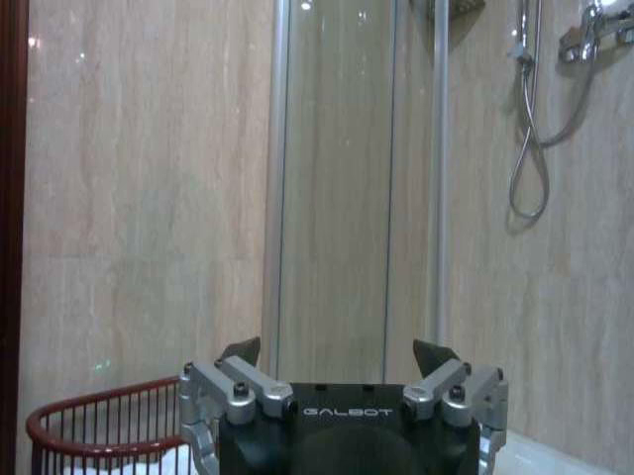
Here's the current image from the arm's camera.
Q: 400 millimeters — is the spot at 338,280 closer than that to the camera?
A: Nope.
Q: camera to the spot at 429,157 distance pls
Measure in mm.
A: That's 607 millimeters.
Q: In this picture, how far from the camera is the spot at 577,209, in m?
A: 1.101 meters or so.
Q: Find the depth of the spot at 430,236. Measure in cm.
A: About 60.0 centimeters.
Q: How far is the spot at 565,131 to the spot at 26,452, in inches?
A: 63.0 inches or so.
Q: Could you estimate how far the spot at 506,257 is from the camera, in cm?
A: About 124.1 centimeters.
